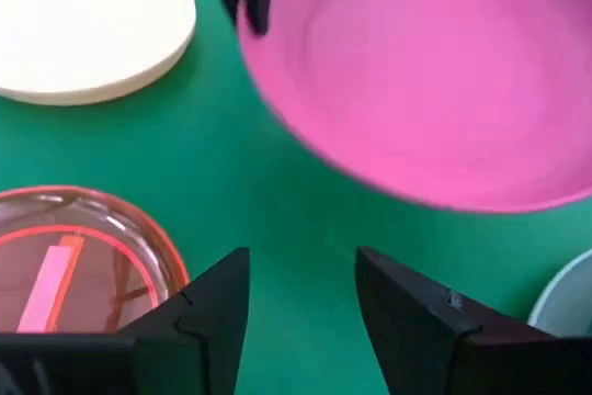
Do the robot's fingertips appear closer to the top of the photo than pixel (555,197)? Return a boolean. false
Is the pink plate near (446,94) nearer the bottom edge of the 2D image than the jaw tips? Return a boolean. false
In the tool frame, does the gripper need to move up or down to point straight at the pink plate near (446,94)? up
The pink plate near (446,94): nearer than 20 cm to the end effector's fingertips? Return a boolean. true
